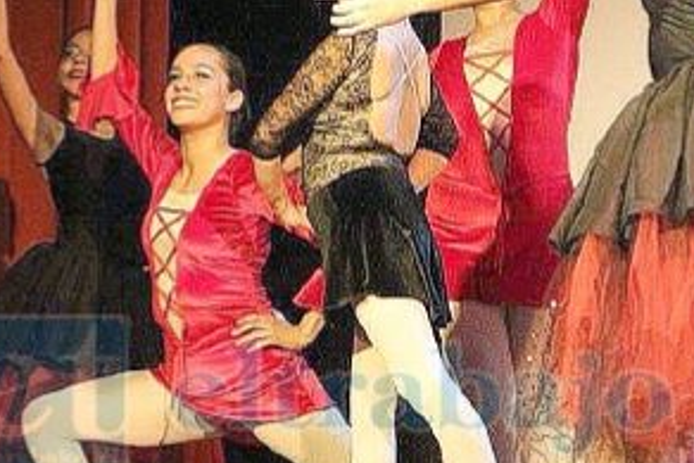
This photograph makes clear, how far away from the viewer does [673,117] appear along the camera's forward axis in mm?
2949

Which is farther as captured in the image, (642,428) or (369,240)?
(369,240)

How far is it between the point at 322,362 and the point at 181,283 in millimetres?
1461

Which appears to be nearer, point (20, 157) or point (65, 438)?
point (65, 438)

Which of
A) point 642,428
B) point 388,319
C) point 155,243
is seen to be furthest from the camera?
point 155,243

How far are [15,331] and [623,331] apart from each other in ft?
8.21

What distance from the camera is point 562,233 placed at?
300 cm

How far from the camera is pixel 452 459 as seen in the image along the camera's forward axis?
3.61 meters

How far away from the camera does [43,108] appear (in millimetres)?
5561

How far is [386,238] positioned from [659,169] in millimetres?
797

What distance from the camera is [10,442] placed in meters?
5.11

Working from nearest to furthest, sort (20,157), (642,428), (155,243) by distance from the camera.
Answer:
(642,428), (155,243), (20,157)

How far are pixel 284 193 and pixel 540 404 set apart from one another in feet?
3.58

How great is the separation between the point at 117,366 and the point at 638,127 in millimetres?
2204

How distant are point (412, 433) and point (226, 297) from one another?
1.46m

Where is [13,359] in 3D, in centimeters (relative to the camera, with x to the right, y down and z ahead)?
(-82, 31, 509)

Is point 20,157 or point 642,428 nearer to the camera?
point 642,428

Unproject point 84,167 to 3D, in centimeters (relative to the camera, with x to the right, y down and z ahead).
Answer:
(-62, -15, 492)

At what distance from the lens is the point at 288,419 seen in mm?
4070

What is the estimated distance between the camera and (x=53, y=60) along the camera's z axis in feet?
18.3

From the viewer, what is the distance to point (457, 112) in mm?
4458

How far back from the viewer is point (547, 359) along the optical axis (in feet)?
9.83

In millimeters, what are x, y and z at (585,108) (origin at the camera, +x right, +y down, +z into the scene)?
(656, -339, 5634)
